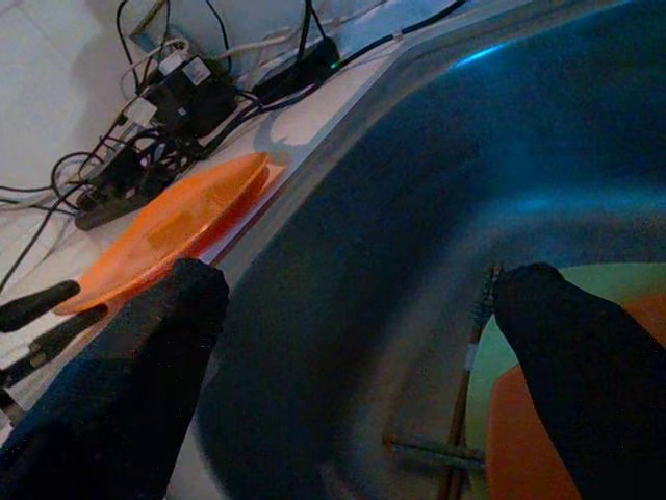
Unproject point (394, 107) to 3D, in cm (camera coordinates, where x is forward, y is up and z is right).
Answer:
(36.2, 12.0, 5.3)

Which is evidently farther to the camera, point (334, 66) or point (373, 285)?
point (334, 66)

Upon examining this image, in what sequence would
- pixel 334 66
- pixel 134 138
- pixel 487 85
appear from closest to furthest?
pixel 487 85, pixel 334 66, pixel 134 138

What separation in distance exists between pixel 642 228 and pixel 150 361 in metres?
0.382

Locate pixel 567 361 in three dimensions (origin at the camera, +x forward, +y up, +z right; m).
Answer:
(0.073, -0.021, 0.041)

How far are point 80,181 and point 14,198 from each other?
0.116m

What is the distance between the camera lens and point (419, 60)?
38.5 cm

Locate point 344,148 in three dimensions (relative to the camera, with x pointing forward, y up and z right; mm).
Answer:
(355, 83, 9)

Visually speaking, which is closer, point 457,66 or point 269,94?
point 457,66

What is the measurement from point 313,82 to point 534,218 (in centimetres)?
32.4

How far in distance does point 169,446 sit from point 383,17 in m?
0.515

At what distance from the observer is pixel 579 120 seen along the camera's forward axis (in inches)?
12.68

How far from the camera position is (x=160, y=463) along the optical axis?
0.218 ft

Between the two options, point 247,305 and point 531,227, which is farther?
point 531,227

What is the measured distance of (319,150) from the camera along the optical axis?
369 mm

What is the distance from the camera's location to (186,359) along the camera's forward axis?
0.250ft

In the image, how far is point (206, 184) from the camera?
452mm

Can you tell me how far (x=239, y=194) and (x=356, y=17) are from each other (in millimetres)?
300

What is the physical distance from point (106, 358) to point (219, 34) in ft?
2.378

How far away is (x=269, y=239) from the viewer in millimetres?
315

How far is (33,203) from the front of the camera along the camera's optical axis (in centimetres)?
73.9

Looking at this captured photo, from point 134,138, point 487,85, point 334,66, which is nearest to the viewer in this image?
point 487,85

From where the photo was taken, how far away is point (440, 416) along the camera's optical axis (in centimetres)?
32.3
